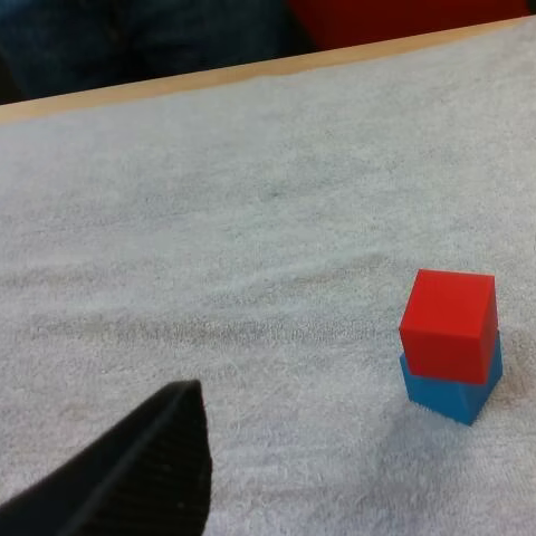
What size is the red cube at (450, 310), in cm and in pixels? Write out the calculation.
Real size ≈ 5.4 cm
Edges: (442, 379), (455, 272)
Size in the image = √((455 - 442)² + (379 - 272)²) = 108 px
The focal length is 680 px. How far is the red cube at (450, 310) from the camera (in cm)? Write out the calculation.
Distance from the camera = focal length · real size / size in the image = 680 · 5.4 / 108 = 34.0 cm
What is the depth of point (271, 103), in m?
0.652
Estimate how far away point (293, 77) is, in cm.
68.0
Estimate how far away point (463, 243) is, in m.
0.465
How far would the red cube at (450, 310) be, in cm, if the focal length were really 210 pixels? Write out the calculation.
Distance from the camera = focal length · real size / size in the image = 210 · 5.4 / 108 = 10.5 cm
